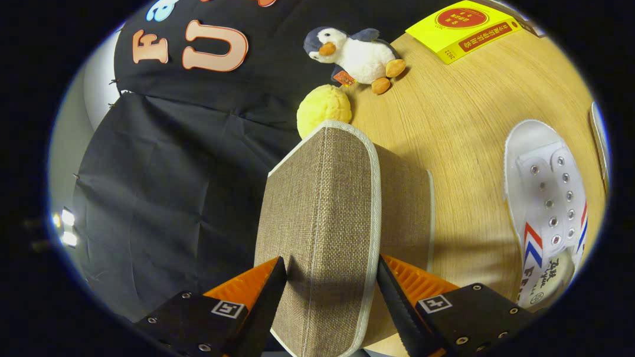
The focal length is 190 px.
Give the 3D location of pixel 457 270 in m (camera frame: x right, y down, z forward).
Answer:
(0.164, 0.125, 0.158)

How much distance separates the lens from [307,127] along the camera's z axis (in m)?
0.446

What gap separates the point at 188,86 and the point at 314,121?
2.524ft

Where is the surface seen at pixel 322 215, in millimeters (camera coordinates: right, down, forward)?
(3, 28, 126)

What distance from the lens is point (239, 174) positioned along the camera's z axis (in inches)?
35.33

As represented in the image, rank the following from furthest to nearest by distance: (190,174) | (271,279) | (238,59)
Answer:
(190,174), (238,59), (271,279)

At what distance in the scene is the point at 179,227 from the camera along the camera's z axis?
70.2 cm

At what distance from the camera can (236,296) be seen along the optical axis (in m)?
0.083

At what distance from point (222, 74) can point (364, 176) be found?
84.6cm

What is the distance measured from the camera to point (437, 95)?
9.67 inches

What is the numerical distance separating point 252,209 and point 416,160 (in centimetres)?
80.2

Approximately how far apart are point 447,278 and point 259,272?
8.38 inches

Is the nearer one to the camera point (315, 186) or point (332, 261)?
point (332, 261)

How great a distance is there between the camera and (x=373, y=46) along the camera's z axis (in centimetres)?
28.5

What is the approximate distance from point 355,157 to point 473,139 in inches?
7.05

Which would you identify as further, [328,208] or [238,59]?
[238,59]

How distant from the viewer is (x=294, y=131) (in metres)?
1.004

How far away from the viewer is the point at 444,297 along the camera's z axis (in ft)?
0.200

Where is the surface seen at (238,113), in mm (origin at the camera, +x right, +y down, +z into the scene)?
(-407, -380, 886)

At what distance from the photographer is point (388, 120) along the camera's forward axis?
0.343 m

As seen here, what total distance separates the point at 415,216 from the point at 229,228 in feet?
2.775

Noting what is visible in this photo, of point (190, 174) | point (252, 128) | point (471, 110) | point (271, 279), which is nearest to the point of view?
point (271, 279)
